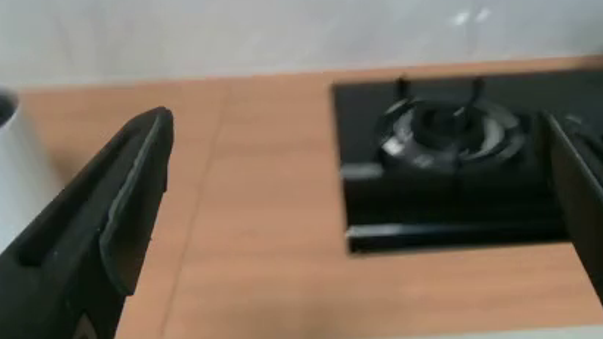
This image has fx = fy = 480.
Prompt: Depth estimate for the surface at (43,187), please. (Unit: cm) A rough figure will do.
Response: approximately 51 centimeters

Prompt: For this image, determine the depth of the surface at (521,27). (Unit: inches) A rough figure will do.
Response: approximately 36 inches

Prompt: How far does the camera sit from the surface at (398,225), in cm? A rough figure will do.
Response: approximately 58 centimeters

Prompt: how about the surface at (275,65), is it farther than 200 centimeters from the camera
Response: no

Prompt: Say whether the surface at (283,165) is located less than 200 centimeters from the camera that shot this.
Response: yes

